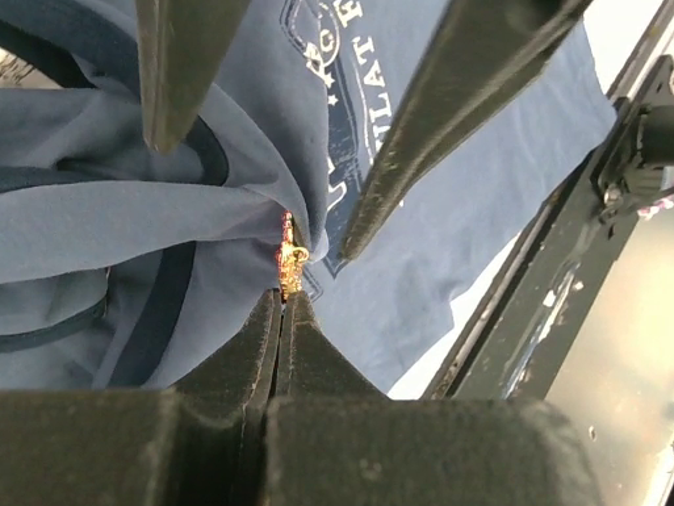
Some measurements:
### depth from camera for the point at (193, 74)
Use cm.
13.8cm

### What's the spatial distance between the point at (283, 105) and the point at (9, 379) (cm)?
15.7cm

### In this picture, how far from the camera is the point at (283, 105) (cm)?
18.1cm

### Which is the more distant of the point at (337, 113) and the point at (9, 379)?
the point at (337, 113)

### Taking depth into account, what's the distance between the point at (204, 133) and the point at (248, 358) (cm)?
10.2cm

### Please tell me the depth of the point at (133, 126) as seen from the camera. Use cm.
18.2cm

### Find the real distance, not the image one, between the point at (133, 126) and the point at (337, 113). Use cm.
14.7cm

